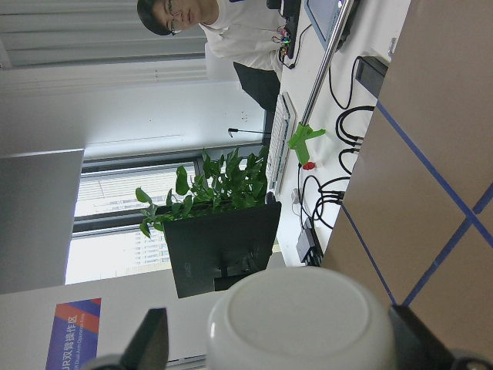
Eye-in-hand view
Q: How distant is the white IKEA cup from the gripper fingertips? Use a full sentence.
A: Distance from the claw tips to the white IKEA cup is estimated at 5.0 cm.
